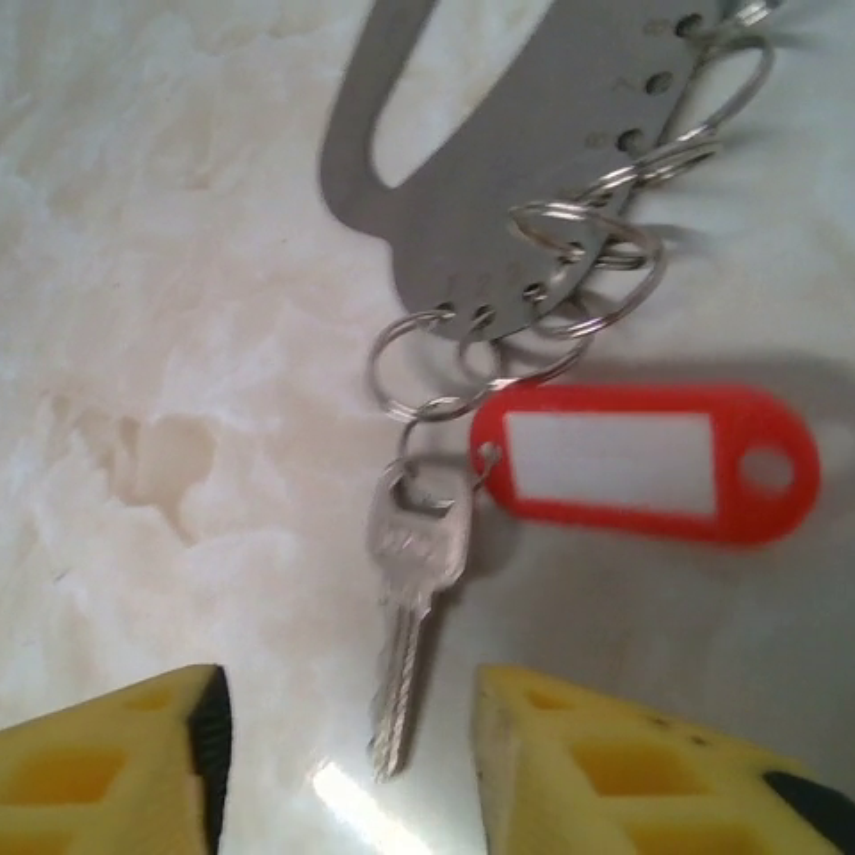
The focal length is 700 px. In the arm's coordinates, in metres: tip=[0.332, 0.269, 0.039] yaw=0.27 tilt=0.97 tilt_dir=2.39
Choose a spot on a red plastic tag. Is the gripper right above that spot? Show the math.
Red plastic tag: pixel (569, 440)
Where the gripper would land: (451, 693)
Error right in the picture ≈ 0.026 m
Error up in the picture ≈ 0.035 m
Picture right, in the arm's axes = (cos(yaw), sin(yaw)) = (cos(0.27), sin(0.27)) = (0.964, 0.267)
Picture up, in the arm's axes = (-sin(yaw), cos(yaw)) = (-0.267, 0.964)
Move = error right × picture right + error up × picture up = 0.026 × (0.964, 0.267) + 0.035 × (-0.267, 0.964) = (0.016, 0.041) m
Target = tip + move = (0.332, 0.269) + (0.016, 0.041) = (0.348, 0.310) m
Length of the move = √(0.016² + 0.041²) = 0.044 m
Lined up (within 0.02 m)? 0.044 ≥ 0.02, so no
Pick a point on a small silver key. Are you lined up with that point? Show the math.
Small silver key: pixel (419, 544)
Where the gripper would land: (451, 693)
Error right in the picture ≈ -0.004 m
Error up in the picture ≈ 0.025 m
Picture right, in the arm's axes = (cos(yaw), sin(yaw)) = (cos(0.27), sin(0.27)) = (0.964, 0.267)
Picture up, in the arm's axes = (-sin(yaw), cos(yaw)) = (-0.267, 0.964)
Move = error right × picture right + error up × picture up = -0.004 × (0.964, 0.267) + 0.025 × (-0.267, 0.964) = (-0.011, 0.023) m
Target = tip + move = (0.332, 0.269) + (-0.011, 0.023) = (0.321, 0.292) m
Length of the move = √((-0.011)² + 0.023²) = 0.025 m
Lined up (within 0.02 m)? 0.025 ≥ 0.02, so no
